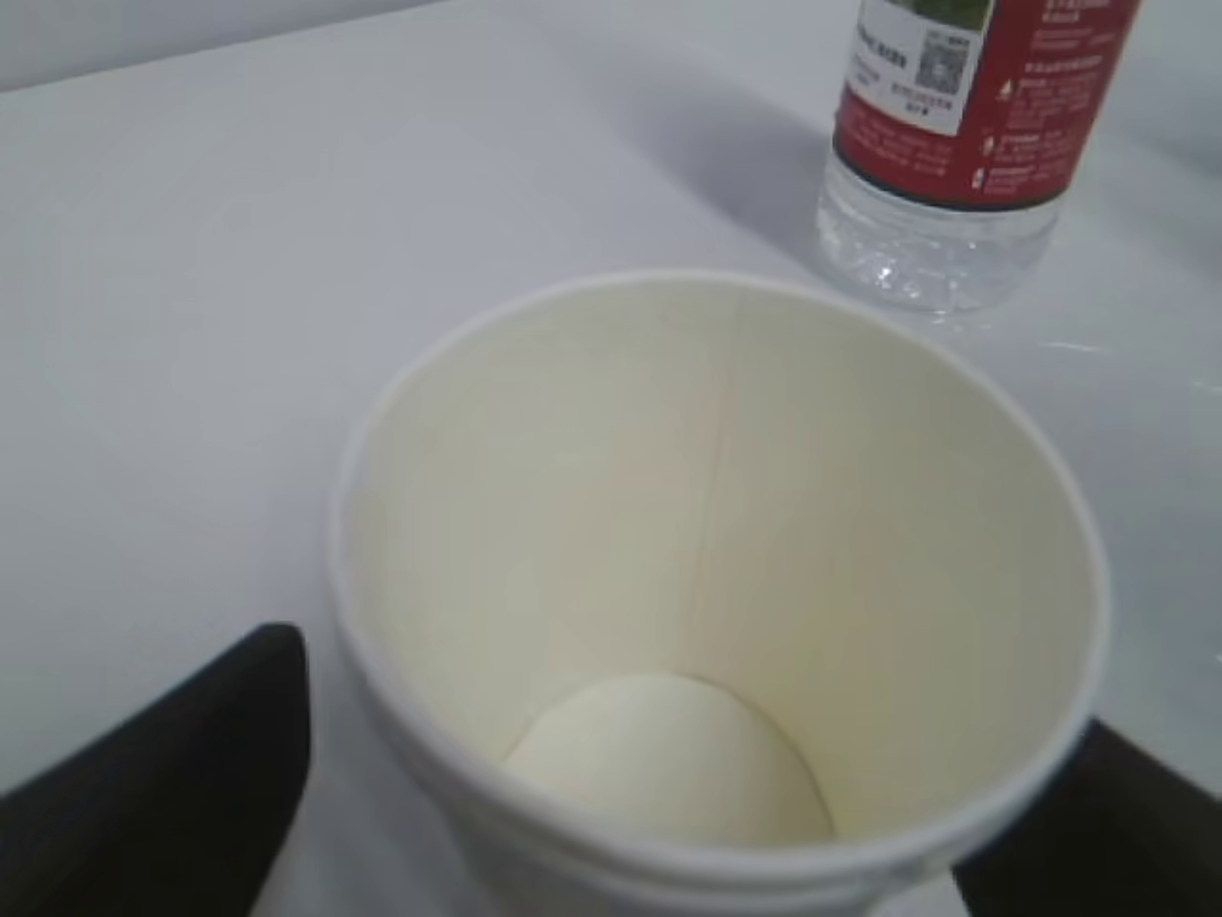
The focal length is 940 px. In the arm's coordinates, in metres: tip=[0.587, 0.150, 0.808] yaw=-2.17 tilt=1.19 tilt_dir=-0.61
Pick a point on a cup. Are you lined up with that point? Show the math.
Cup: at (663, 736)
Going straight down, the gripper lands at: (615, 837)
Error right in the picture ~ 0.008 m
Error up in the picture ~ 0.017 m
Picture right, in the arm's axes = (cos(yaw), sin(yaw)) = (cos(-2.17), sin(-2.17)) = (-0.564, -0.826)
Picture up, in the arm's axes = (-sin(yaw), cos(yaw)) = (0.826, -0.564)
Move = error right * picture right + error up * picture up = 0.008 * (-0.564, -0.826) + 0.017 * (0.826, -0.564) = (0.010, -0.016) m
Goal = tip + move = (0.587, 0.150) + (0.010, -0.016) = (0.597, 0.134) m
Length of the move = sqrt(0.010**2 + (-0.016)**2) = 0.019 m
Lined up (within 0.02 m)? 0.019 < 0.02, so yes
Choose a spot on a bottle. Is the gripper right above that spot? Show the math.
Bottle: at (974, 96)
Going straight down, the gripper lands at: (615, 837)
Error right in the picture ~ 0.078 m
Error up in the picture ~ 0.149 m
Picture right, in the arm's axes = (cos(yaw), sin(yaw)) = (cos(-2.17), sin(-2.17)) = (-0.564, -0.826)
Picture up, in the arm's axes = (-sin(yaw), cos(yaw)) = (0.826, -0.564)
Move = error right * picture right + error up * picture up = 0.078 * (-0.564, -0.826) + 0.149 * (0.826, -0.564) = (0.079, -0.148) m
Goal = tip + move = (0.587, 0.150) + (0.079, -0.148) = (0.666, 0.002) m
Length of the move = sqrt(0.079**2 + (-0.148)**2) = 0.168 m
Lined up (within 0.02 m)? 0.168 >= 0.02, so no
